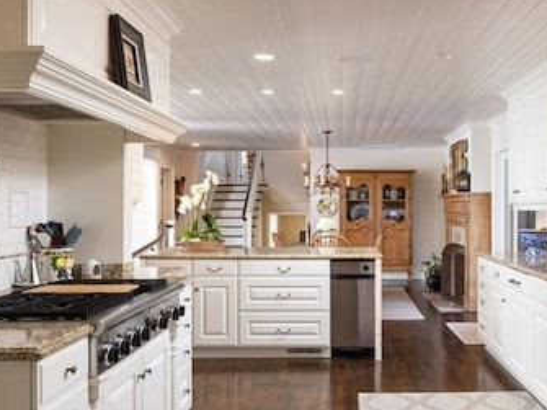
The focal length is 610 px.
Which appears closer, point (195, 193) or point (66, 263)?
point (66, 263)

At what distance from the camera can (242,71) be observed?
512 cm

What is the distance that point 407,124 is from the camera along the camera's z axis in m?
8.09

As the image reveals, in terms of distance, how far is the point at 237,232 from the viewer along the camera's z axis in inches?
503

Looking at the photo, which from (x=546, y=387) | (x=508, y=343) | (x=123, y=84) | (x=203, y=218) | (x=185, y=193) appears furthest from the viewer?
(x=185, y=193)

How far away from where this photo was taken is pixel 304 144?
35.5 feet

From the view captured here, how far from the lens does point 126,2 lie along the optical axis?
3155mm

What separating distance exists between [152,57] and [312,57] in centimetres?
138

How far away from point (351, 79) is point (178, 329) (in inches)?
111

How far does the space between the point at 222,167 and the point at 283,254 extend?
9.47 m

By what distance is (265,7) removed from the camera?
343 cm

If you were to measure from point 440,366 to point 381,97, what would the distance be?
8.92 ft

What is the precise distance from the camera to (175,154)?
12466 mm

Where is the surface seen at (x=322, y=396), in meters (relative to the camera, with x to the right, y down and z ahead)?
(0.36, 1.36, 4.31)

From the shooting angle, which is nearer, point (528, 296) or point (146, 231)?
point (528, 296)

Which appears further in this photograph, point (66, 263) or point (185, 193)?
point (185, 193)

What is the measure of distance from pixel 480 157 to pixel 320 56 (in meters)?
4.14

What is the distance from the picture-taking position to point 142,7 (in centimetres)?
335

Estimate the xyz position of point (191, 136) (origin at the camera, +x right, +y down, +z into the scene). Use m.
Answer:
(-1.27, -1.09, 9.97)

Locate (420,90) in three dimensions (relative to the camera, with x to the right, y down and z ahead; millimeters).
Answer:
(1404, -1091, 5665)

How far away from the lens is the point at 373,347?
17.6 feet

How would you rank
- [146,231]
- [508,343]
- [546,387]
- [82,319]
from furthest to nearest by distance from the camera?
[146,231] > [508,343] > [546,387] > [82,319]

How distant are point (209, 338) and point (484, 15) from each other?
350 centimetres
